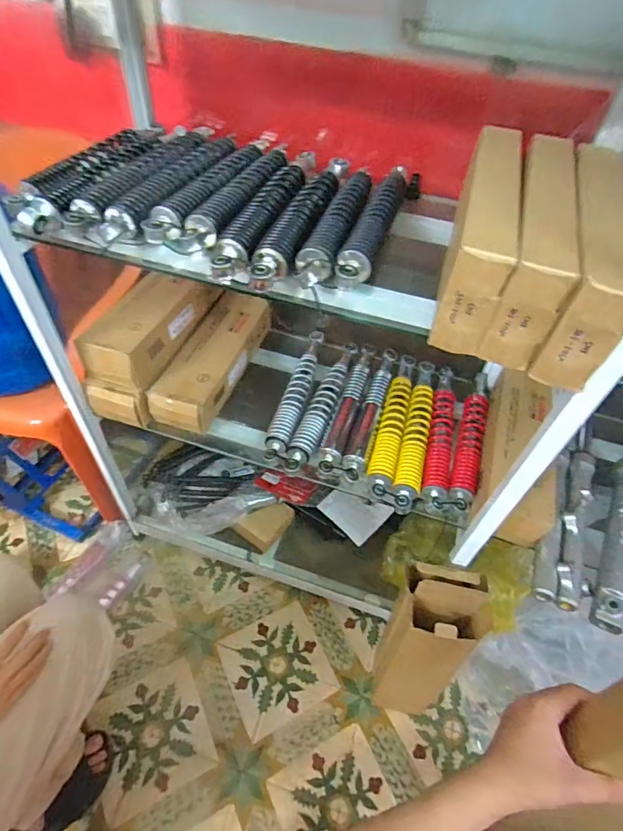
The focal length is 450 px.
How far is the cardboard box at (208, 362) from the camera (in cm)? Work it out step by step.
Endpoints: (257, 297), (168, 426)
Actual size ≈ 31.7 cm
Apparent size = √((257 − 168)² + (426 − 297)²) = 157 px
Distance = focal length × actual size / apparent size = 450 × 31.7 / 157 = 90.9 cm
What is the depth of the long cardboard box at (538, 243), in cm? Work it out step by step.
Endpoints: (570, 139), (514, 370)
Actual size ≈ 28.9 cm
Apparent size = √((570 − 514)² + (370 − 139)²) = 238 px
Distance = focal length × actual size / apparent size = 450 × 28.9 / 238 = 54.6 cm
